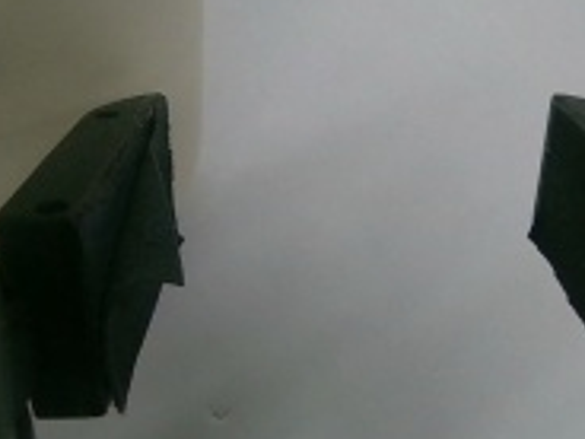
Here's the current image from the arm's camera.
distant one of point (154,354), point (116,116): point (154,354)
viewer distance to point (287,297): 16.2 centimetres
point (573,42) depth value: 20.2 centimetres
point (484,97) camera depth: 19.1 centimetres
